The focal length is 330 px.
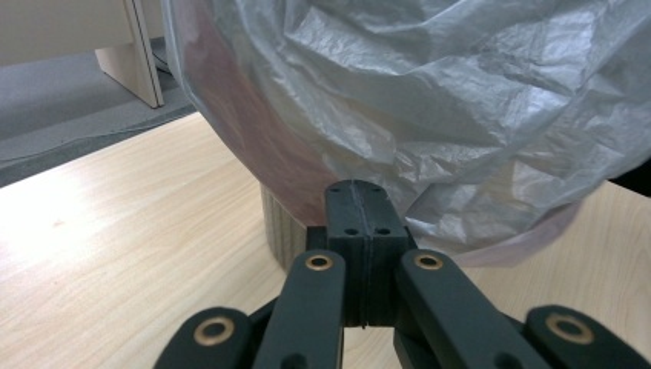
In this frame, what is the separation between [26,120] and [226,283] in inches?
67.25

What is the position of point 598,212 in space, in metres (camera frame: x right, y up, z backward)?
(0.335, -0.035, -0.406)

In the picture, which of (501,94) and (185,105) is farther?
(185,105)

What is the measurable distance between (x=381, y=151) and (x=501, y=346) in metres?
0.087

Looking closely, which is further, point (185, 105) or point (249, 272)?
point (185, 105)

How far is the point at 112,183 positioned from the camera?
1.140 feet

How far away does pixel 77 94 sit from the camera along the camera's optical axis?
5.350ft

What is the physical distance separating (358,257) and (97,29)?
5.331 feet

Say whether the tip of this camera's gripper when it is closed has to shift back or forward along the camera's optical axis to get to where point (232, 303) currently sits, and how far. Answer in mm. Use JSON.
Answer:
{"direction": "forward", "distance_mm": 153}

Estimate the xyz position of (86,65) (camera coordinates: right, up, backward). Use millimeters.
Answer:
(-1356, 678, -1876)

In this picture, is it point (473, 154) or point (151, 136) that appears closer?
point (473, 154)

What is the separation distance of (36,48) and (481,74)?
156.7 cm

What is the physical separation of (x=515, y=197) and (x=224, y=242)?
0.812 feet

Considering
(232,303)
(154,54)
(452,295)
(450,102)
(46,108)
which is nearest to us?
(452,295)

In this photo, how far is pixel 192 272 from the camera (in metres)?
0.282

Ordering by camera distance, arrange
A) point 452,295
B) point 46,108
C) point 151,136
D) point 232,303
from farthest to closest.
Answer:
point 46,108 > point 151,136 > point 232,303 > point 452,295

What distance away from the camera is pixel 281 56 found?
123 millimetres

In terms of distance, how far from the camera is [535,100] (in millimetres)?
123

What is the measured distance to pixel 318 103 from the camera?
0.428 ft

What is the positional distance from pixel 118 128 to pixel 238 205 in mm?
1409

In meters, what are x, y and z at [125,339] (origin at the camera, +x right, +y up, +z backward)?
(-0.144, -0.111, -0.237)

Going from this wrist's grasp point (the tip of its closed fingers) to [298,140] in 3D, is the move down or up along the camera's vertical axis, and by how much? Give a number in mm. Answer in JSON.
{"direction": "up", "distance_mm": 25}

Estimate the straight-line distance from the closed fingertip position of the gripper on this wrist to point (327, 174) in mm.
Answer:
24

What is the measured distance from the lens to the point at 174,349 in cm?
5.1

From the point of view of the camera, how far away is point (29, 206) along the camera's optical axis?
31.5 centimetres

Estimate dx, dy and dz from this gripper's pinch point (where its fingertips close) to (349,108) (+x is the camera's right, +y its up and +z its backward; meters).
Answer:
(0.000, 0.038, -0.018)

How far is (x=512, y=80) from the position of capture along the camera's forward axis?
12.3 centimetres
